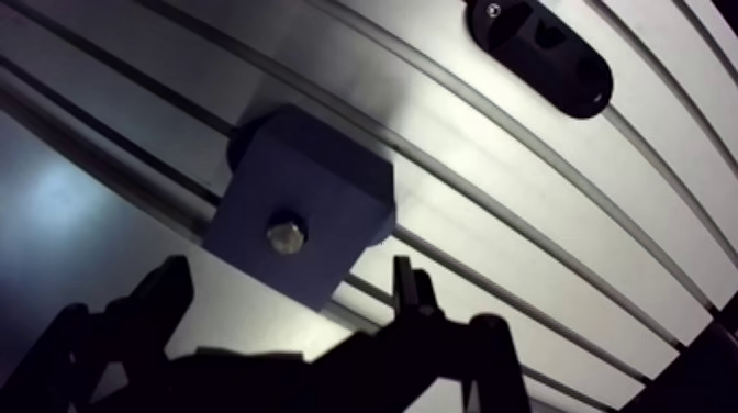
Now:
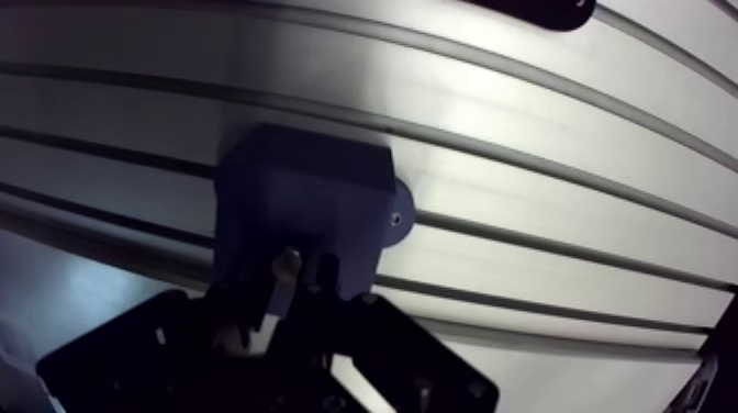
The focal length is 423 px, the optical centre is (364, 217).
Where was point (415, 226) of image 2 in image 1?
[390, 237]
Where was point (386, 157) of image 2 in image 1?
[388, 172]
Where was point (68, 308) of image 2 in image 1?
[40, 208]
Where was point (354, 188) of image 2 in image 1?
[362, 187]
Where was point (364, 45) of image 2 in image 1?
[401, 68]
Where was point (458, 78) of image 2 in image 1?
[470, 124]
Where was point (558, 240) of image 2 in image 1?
[505, 287]
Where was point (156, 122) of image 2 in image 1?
[194, 67]
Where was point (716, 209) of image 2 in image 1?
[649, 305]
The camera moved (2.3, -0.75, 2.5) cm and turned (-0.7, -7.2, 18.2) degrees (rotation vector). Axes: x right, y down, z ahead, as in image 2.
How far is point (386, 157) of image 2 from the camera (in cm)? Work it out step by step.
Same point in image 1: (388, 172)
Lens distortion: small
Without the rotation = (388, 172) rotated by (0.7, 7.2, -18.2) degrees = (425, 152)
Shift in x = 425 - 386 = 39 px
Pixels from centre = 425 - 364 = 61 px
Depth = (focal length * move right - pixels from centre * move ahead) / shift = (423 * 2.3 - 61 * 2.5) / 39 = (972.9 - 152.5) / 39 = 820.4 / 39 = 21.0 cm
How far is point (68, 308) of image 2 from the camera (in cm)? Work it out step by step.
Same point in image 1: (40, 208)
Lens distortion: too large to triangulate
Depth by eye ≈ 28.5 cm
